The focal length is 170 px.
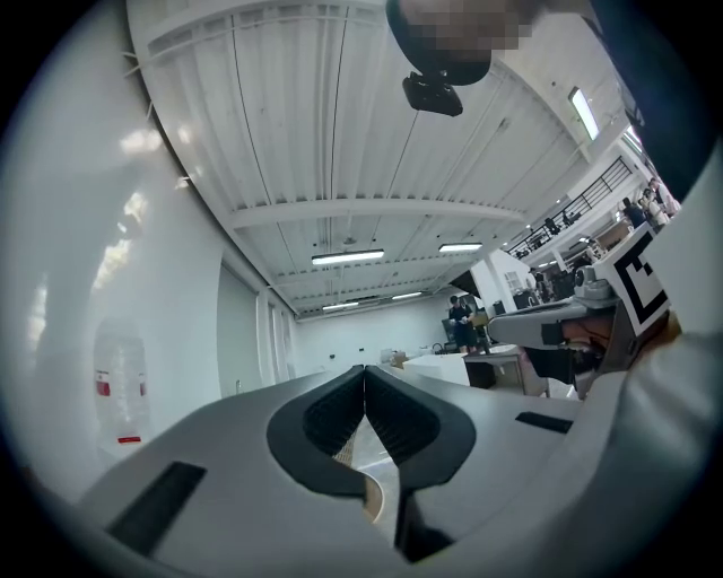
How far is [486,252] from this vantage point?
4416 mm

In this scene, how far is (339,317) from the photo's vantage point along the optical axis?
5.57m

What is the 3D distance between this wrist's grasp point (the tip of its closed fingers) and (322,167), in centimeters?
204.6

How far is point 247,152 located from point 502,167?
10.933 feet

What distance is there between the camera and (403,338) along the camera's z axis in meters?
5.57

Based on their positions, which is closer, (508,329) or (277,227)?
(508,329)

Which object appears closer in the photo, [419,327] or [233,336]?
[233,336]

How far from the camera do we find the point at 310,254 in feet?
10.32

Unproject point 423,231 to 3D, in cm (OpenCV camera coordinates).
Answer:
(116.3, -102.2, 318.4)

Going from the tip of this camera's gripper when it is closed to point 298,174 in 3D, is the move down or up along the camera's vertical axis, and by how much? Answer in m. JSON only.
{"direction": "up", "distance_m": 1.256}

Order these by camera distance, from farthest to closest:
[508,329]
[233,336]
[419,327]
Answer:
[419,327] → [233,336] → [508,329]

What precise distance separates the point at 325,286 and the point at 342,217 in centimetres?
251.8

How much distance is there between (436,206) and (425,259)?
2.20 meters

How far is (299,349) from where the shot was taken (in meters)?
5.07

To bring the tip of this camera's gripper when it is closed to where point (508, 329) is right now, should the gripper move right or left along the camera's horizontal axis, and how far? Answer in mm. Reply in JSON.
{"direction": "right", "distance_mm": 131}

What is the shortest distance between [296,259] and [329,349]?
10.946ft

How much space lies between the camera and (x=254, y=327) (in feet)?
9.68

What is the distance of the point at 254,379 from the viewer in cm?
238.0

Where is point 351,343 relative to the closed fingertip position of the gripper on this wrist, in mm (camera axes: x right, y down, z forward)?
(-417, 1933, 5244)

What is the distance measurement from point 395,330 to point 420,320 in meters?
0.98

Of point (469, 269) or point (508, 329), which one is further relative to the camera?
point (469, 269)

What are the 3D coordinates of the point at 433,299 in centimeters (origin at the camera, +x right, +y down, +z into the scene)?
(253.8, 60.6, 597.0)

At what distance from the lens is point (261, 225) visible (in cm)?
212.5

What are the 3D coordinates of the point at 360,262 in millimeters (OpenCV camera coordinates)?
(-81, -493, 3944)

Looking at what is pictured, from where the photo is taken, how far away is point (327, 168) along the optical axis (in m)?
1.63

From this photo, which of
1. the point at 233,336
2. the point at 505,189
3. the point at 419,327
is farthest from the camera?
the point at 419,327

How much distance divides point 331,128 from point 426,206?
1.66 m
